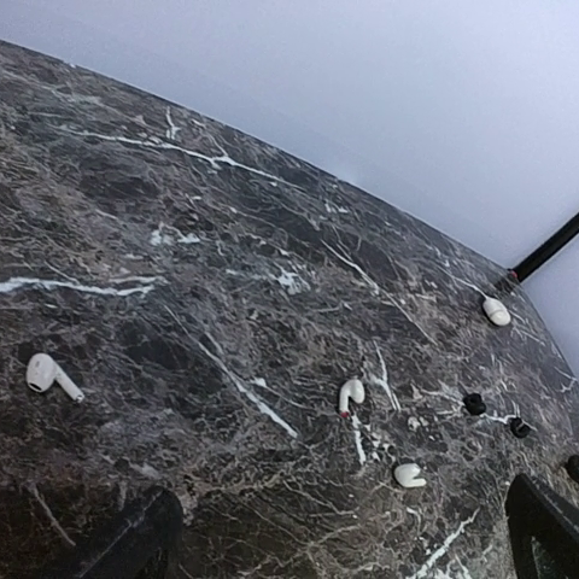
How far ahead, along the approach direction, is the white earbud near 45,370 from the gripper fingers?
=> Approximately 6.6 centimeters.
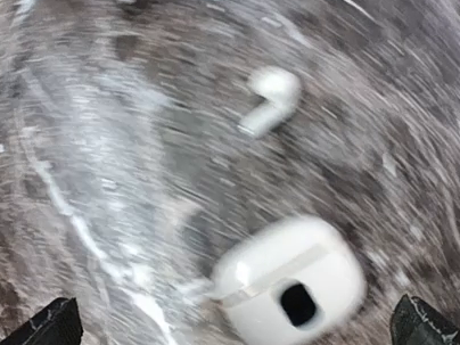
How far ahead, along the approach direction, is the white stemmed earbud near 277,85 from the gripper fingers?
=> Approximately 9.1 centimeters.
